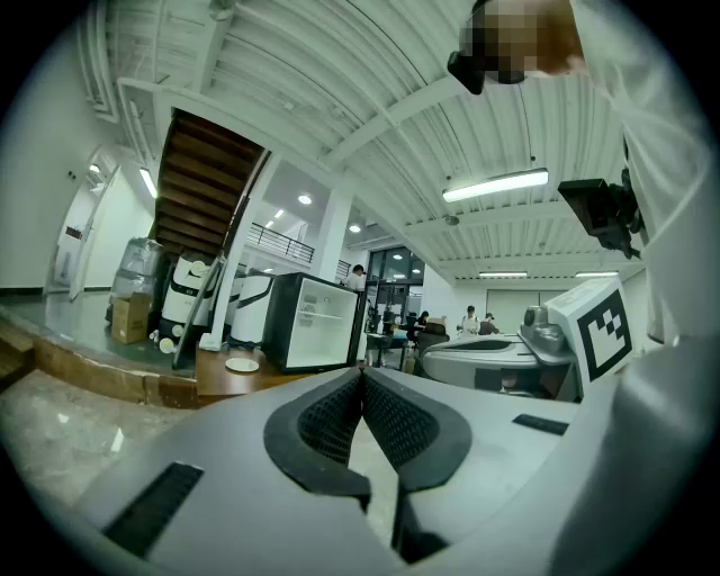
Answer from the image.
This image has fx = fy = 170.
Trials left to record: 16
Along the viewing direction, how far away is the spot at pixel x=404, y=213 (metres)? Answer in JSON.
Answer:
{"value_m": 3.82}
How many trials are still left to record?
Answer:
16 trials
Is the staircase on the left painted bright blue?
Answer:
No, the staircase on the left is dark brown.
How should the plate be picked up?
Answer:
Grip it gently by the rim and keep it level so it doesn't slip or break.
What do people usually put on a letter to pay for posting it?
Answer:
A postage stamp
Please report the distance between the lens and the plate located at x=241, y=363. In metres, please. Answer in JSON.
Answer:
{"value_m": 0.89}
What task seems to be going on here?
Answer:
Testing or demonstrating a robot gripper
